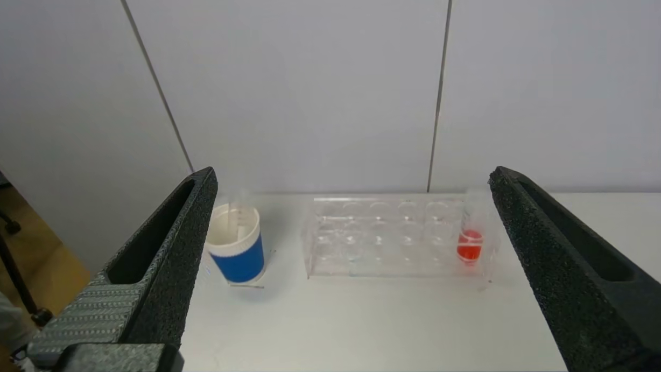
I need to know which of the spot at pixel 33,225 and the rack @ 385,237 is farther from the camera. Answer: the spot at pixel 33,225
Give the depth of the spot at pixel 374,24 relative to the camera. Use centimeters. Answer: 43.4 cm
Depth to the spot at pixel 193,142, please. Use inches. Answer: 22.8 in
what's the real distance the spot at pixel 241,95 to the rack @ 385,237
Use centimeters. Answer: 29.4 cm
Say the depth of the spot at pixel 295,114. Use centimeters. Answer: 52.5 cm
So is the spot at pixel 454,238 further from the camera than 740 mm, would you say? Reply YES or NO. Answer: NO
